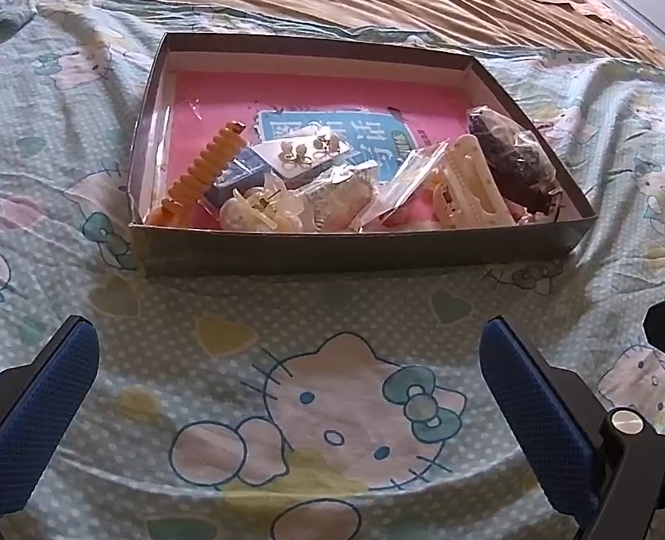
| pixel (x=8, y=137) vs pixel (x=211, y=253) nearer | Pixel (x=211, y=253) |
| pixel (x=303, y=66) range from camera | 15.6 inches |
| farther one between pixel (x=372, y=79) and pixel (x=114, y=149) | Pixel (x=372, y=79) |
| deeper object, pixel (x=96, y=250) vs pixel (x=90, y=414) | Pixel (x=96, y=250) |
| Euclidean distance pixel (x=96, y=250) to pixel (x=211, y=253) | 2.8 inches |
